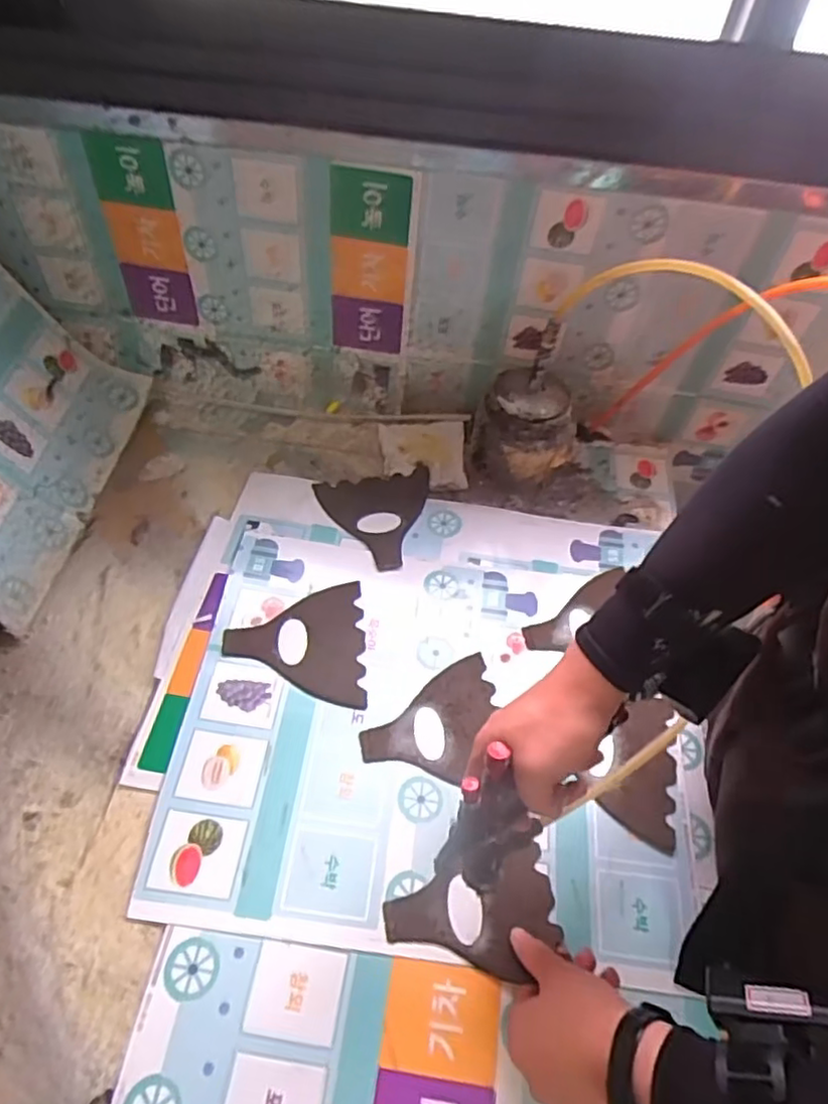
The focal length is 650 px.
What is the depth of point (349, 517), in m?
0.744
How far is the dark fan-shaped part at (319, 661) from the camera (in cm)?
63.9
